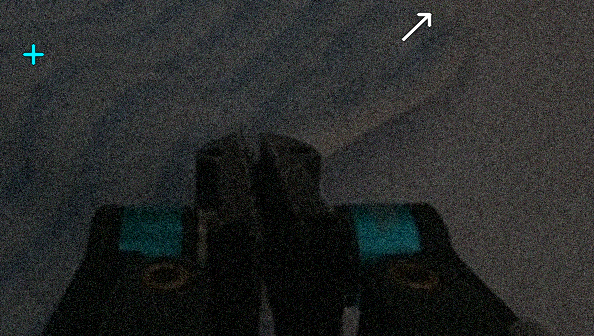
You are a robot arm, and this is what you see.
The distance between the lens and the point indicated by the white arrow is 7.6 inches.
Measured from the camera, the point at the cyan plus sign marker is 6.0 inches away.
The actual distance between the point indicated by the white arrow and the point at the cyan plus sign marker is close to 4.9 inches.
